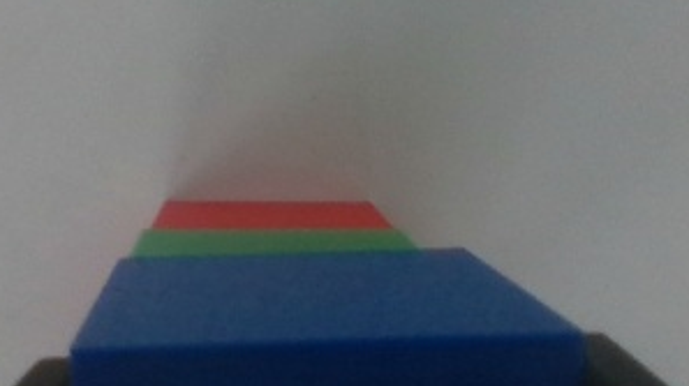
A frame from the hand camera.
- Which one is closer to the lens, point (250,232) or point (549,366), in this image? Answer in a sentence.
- Point (549,366) is the nearer one.
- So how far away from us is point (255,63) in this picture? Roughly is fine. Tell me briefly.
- Looks like 25 centimetres.
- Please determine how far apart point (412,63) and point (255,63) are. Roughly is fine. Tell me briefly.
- 4 centimetres
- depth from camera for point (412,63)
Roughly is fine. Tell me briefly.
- Roughly 25 centimetres.
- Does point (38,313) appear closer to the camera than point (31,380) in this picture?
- no
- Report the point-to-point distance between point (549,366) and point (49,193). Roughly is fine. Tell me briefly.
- About 16 centimetres.
